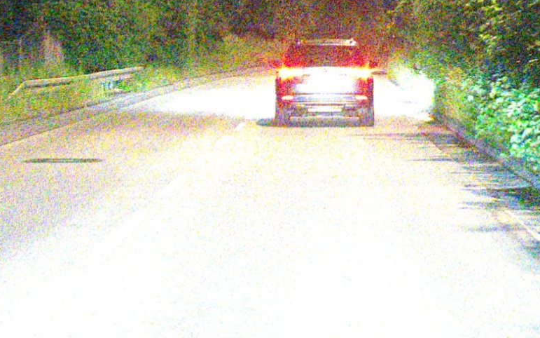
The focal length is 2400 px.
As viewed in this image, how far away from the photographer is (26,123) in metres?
41.3

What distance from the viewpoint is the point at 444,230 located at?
19849 millimetres

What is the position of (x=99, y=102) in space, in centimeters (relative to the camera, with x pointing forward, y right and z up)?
(5225, -370, 145)

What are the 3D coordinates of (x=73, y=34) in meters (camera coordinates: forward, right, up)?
(62.52, -5.11, 3.47)

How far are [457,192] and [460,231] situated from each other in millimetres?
5077

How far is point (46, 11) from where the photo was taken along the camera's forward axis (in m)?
67.5

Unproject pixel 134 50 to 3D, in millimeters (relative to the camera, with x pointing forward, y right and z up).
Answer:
(66975, -3785, 3289)

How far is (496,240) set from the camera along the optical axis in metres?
18.7

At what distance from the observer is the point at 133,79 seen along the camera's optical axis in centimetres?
6440

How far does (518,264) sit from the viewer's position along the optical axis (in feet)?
54.9

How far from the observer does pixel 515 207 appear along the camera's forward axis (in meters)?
22.5

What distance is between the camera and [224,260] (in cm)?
1714

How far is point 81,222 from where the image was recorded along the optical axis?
20775mm
